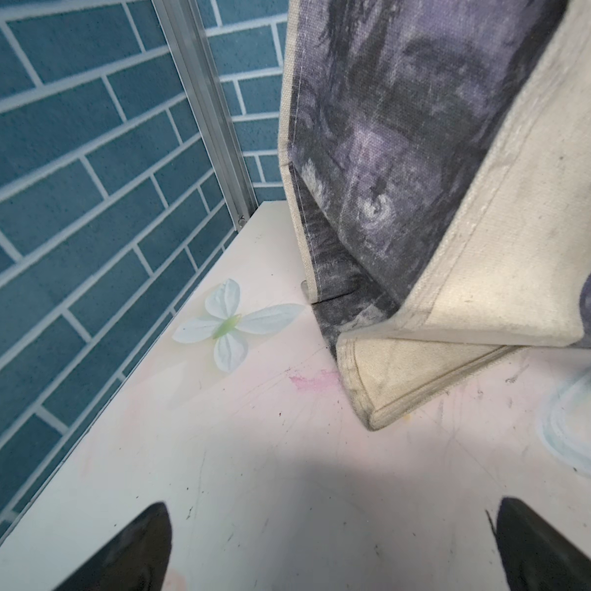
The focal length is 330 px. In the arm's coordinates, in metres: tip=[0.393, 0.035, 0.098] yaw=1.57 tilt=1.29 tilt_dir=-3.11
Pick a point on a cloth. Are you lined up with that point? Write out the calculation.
Cloth: pixel (549, 167)
Where the gripper would land if it went straight down: (354, 580)
Gap right in the image ≈ 0.087 m
Gap up in the image ≈ 0.087 m
Image right, in the arm's axes = (cos(yaw), sin(yaw)) = (cos(1.57), sin(1.57)) = (0.001, 1.000)
Image up, in the arm's axes = (-sin(yaw), cos(yaw)) = (-1.000, 0.001)
Move = gap right × image right + gap up × image up = 0.087 × (0.001, 1.000) + 0.087 × (-1.000, 0.001) = (-0.087, 0.087) m
Goal = tip + move = (0.393, 0.035) + (-0.087, 0.087) = (0.306, 0.122) m
Distance to move = √((-0.087)² + 0.087²) = 0.123 m
Lined up (within 0.02 m)? 0.123 ≥ 0.02, so no
